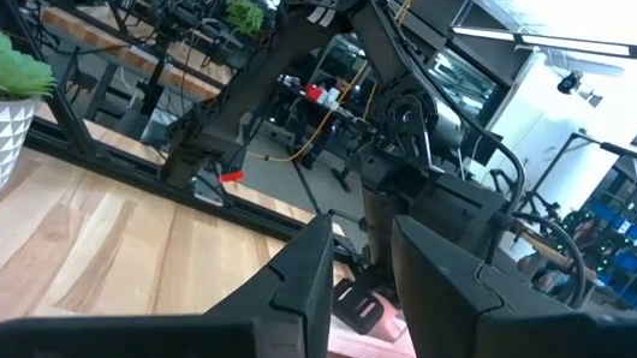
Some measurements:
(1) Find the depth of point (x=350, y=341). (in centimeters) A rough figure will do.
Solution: 42 centimeters
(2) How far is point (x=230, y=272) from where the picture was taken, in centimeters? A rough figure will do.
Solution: 56 centimeters
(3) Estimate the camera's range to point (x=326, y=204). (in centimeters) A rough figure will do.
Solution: 399 centimeters
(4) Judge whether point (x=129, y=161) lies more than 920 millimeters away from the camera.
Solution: no
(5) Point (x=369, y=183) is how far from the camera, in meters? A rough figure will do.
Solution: 0.36 meters
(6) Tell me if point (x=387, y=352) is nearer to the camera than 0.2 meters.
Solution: no
